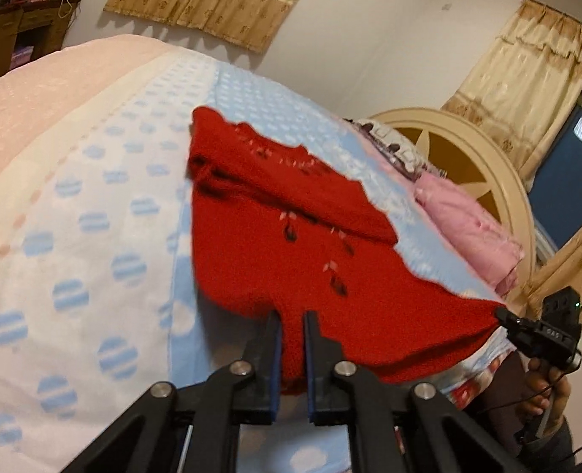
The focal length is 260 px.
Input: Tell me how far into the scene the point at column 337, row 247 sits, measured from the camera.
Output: ~347 mm
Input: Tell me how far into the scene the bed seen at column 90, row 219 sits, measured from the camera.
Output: ~176 mm
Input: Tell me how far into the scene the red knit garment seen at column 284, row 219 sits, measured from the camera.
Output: ~330 mm
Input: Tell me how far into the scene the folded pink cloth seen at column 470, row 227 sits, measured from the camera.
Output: ~785 mm
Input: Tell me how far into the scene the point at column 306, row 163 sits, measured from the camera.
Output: ~511 mm
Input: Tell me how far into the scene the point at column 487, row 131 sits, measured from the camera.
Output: ~1100 mm
